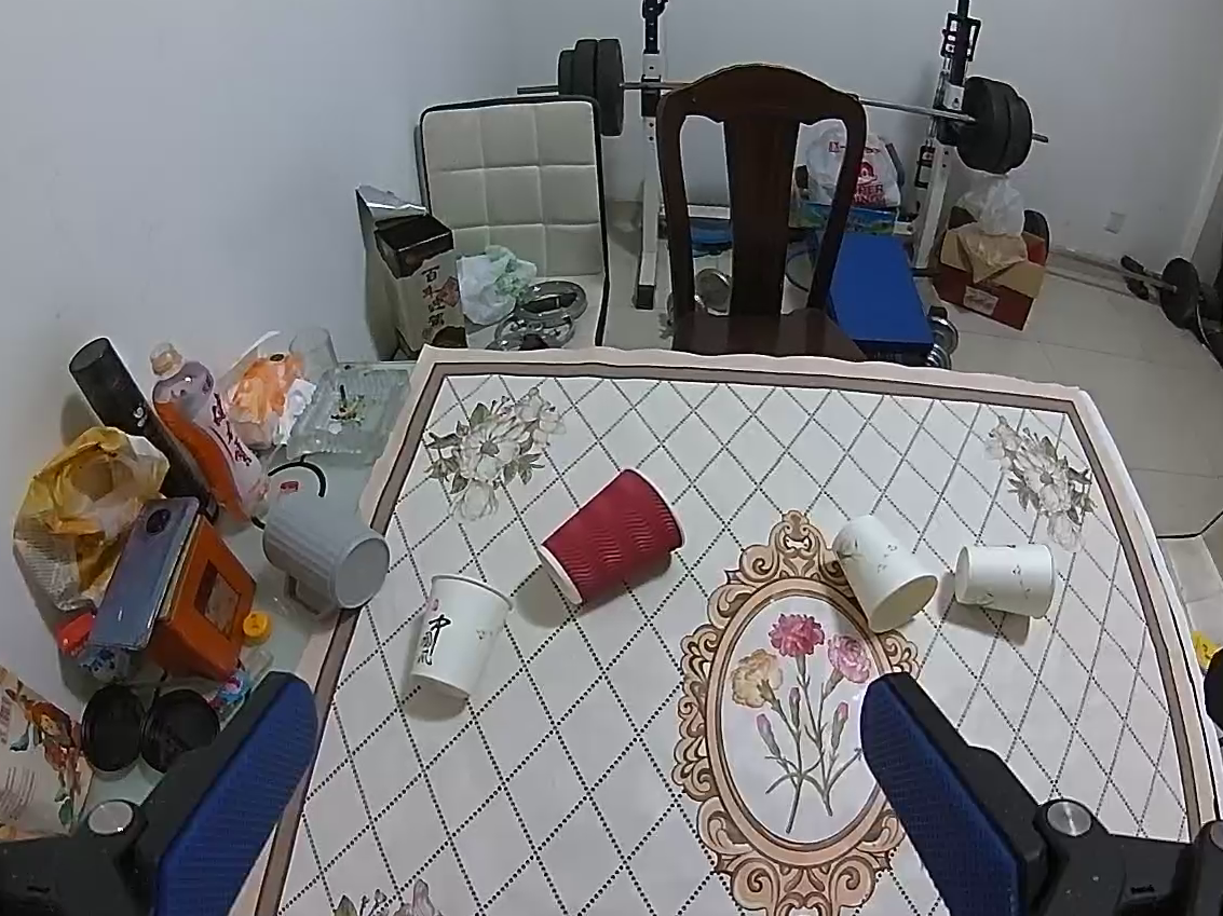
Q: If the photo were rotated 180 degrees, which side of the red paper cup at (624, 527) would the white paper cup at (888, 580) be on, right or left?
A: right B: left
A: B: left
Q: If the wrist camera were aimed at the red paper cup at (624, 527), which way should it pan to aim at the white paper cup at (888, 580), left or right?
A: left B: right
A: B: right
